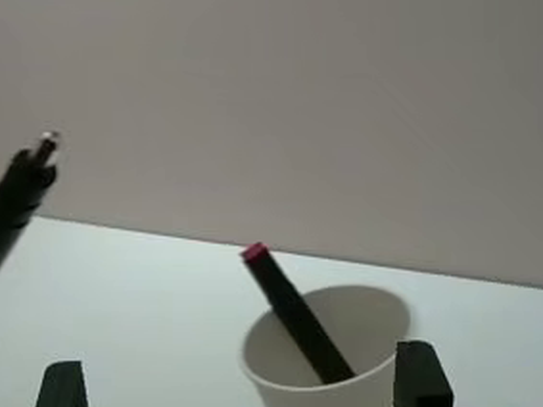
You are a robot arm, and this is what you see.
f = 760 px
Work out whether the spot at (33,342) or the spot at (530,275) is the more distant one.
The spot at (33,342)
Give me the range from the camera to the spot at (252,346).
Around 39.3 centimetres
Tell me the distance from the viewpoint to the spot at (129,114).
Around 71.8 centimetres
What's the depth of the spot at (494,152) in this frame?
Around 51.7 centimetres
Looking at this photo, what's the depth of the spot at (488,87)?
Around 49.4 centimetres
Could you estimate how far the spot at (409,179) is from the camera?
Around 56.8 centimetres
